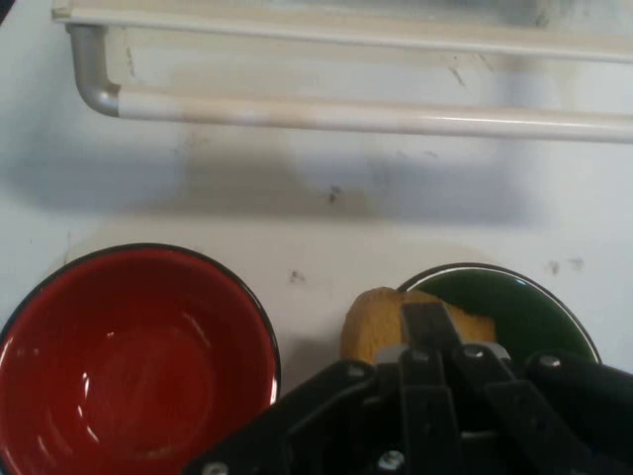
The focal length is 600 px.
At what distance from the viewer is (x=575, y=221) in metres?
0.481

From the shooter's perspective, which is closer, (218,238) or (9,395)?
(9,395)

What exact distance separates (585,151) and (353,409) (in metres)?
0.452

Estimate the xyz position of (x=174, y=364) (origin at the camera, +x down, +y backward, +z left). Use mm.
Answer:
(83, -390, 92)

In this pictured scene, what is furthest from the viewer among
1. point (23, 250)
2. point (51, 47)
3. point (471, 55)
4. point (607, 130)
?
point (471, 55)

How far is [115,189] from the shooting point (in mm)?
436

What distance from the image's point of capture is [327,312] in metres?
0.424

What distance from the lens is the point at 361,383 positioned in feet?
0.420

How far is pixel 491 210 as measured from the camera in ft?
1.556

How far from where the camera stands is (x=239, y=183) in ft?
1.481

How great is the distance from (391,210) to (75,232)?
23.0 centimetres

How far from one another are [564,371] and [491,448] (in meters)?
0.035

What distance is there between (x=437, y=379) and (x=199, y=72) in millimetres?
413

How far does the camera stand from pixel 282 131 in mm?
474

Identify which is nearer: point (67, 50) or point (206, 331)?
point (206, 331)

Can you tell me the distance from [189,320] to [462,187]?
0.236 metres

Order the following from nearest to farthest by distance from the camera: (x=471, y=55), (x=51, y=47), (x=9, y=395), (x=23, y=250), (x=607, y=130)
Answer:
(x=9, y=395), (x=607, y=130), (x=23, y=250), (x=51, y=47), (x=471, y=55)

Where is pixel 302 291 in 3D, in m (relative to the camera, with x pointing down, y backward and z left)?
(0.039, -0.427, 0.011)

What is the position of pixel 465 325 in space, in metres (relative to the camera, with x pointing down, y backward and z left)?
(0.056, -0.383, -0.094)

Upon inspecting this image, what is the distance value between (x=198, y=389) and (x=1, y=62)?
0.293 m

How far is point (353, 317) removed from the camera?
337 mm

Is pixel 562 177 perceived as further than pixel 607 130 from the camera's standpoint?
Yes

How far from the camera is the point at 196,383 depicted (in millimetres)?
388
